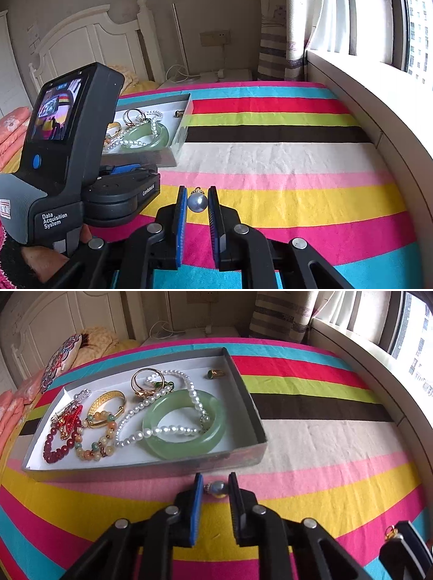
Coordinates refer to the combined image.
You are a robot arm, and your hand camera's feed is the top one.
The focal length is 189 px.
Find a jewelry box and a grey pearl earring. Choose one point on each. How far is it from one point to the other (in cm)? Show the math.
Jewelry box: pixel (176, 140), depth ≈ 24.3 cm
Grey pearl earring: pixel (197, 203), depth ≈ 11.6 cm
Difference across the image ≈ 5.2 cm
Depth difference = 24.3 - 11.6 = 12.7 cm
Distance = √(difference across the image² + depth difference²) = √(5.2² + 12.7²) = 13.7 cm
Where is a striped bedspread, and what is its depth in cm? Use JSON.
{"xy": [271, 158], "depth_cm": 22.3}
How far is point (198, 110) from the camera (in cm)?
36.1
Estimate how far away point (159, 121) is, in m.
0.352
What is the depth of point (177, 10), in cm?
88.6
